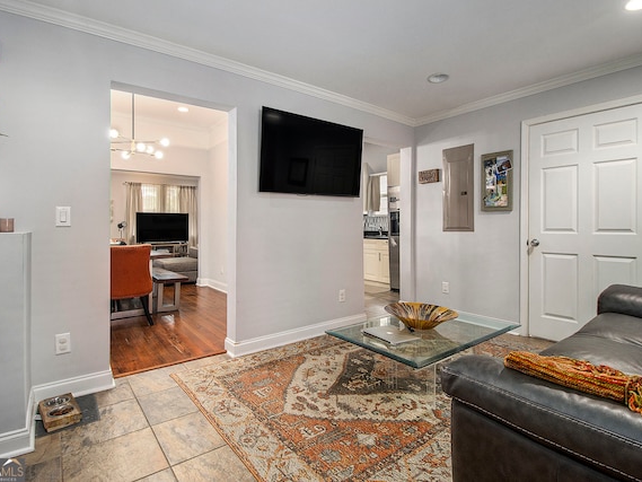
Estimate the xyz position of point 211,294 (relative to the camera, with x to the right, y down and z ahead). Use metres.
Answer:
(-1.80, 0.87, 5.60)

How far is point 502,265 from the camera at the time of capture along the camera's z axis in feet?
11.9

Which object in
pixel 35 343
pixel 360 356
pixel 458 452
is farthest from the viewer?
pixel 360 356

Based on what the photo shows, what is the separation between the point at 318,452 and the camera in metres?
1.69

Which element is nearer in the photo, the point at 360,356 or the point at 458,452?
the point at 458,452

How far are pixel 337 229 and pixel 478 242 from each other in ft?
5.17

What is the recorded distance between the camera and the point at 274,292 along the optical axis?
10.4 feet

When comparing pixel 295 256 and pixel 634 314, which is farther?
pixel 295 256

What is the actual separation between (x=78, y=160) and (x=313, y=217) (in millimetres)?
1962

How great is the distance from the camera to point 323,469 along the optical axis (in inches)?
62.0

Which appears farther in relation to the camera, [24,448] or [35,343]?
[35,343]

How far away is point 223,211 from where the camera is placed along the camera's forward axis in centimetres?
584

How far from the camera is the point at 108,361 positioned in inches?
92.5

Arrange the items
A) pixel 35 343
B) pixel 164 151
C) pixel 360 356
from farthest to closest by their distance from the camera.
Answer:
pixel 164 151, pixel 360 356, pixel 35 343

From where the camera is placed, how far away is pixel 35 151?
2085 millimetres

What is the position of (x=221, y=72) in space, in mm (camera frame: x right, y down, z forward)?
(-822, -1388, 2821)

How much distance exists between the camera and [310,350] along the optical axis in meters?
3.05

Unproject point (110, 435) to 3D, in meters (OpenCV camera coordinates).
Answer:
(-1.13, 1.04, 1.82)

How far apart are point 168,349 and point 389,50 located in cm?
313

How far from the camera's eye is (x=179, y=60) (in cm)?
261

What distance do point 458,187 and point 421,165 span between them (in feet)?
1.99

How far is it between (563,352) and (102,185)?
9.61 ft

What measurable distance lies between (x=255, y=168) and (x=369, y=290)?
3465 mm
